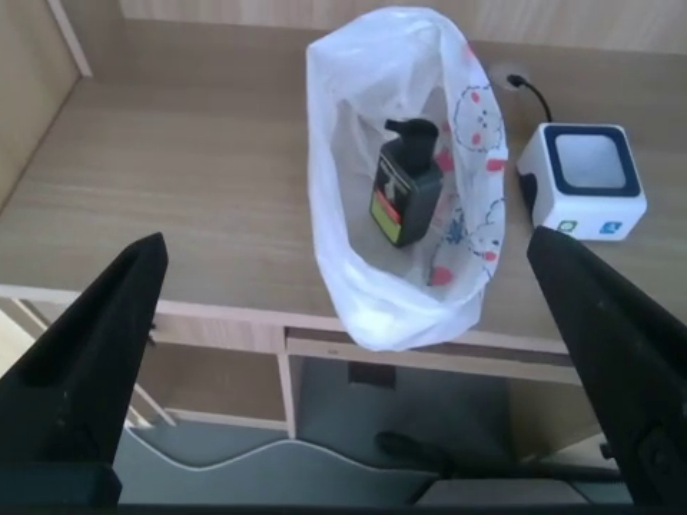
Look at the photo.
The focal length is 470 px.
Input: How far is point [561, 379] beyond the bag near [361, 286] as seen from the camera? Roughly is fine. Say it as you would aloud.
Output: Twenty centimetres.
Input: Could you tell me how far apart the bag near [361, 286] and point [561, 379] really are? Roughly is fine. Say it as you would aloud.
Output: Thirty-four centimetres.
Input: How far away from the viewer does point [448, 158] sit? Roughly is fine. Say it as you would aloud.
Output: Fifty-eight centimetres.
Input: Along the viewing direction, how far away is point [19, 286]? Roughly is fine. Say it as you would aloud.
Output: Forty-four centimetres.
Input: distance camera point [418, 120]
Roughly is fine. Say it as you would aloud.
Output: Forty-two centimetres.
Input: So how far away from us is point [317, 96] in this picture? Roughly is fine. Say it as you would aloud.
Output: Forty-seven centimetres.
